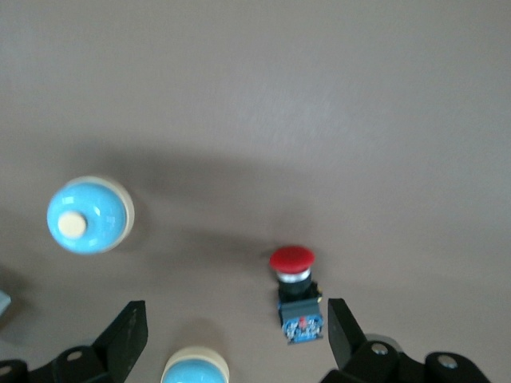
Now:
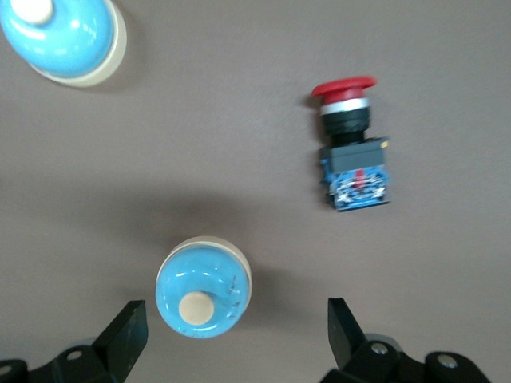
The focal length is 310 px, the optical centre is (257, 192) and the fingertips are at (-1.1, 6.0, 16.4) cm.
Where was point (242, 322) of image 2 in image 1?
out of view
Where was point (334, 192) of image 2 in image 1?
[284, 331]
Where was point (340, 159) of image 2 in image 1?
[288, 311]
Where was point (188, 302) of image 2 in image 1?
out of view
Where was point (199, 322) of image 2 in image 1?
out of view
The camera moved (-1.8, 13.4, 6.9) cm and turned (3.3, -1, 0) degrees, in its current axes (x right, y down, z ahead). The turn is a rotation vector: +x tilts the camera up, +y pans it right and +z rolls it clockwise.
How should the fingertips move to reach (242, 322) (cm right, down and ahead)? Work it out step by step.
Match in image 1: out of view, so can't triangulate
Depth by eye ≈ 22.4 cm
Right of the camera = (x - centre x) × depth / focal length = (242 - 257) × 22.4 / 310 = -1.1 cm
Down from the camera = (y - centre y) × depth / focal length = (322 - 192) × 22.4 / 310 = 9.4 cm
Offset = (right, down, depth) - fingertips = (-1.1, 9.4, 22.4) - (-1.1, 6.0, 16.4) = (0.0, 3.4, 6.0) cm
Between the fingers? no
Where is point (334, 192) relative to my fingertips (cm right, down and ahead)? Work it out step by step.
Match in image 1: (284, 331)
Lens distortion: small
Without the rotation = (284, 331) rotated by (-3.3, 1, 0) degrees = (290, 353)
Shift in y = 353 - 192 = 161 px
Pixels from centre = 353 - 192 = 161 px
Depth = (focal length × move down - pixels from centre × move ahead) / shift = (310 × 13.4 - 161 × 6.9) / 161 = (4154 - 1110.9) / 161 = 3043.1 / 161 = 18.9 cm
Right of the camera = (x - centre x) × depth / focal length = (334 - 257) × 18.9 / 310 = 4.7 cm
Down from the camera = (y - centre y) × depth / focal length = (192 - 192) × 18.9 / 310 = 0.0 cm
Offset = (right, down, depth) - fingertips = (4.7, 0.0, 18.9) - (-1.1, 6.0, 16.4) = (5.8, -6.0, 2.5) cm
Between the fingers? no
